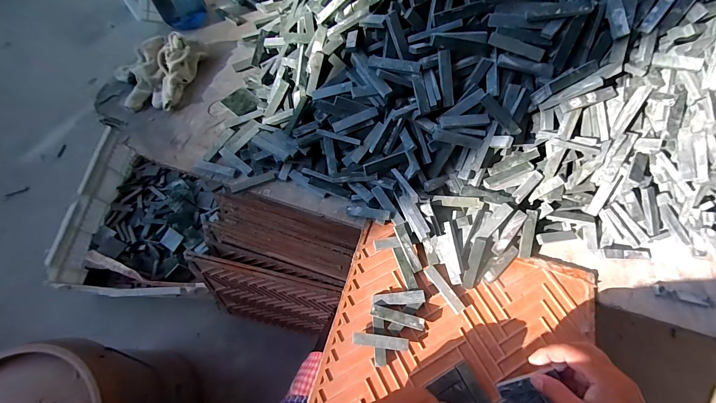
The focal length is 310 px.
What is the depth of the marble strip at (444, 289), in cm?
38.5
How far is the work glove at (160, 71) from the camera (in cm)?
49.4
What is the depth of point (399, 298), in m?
0.361
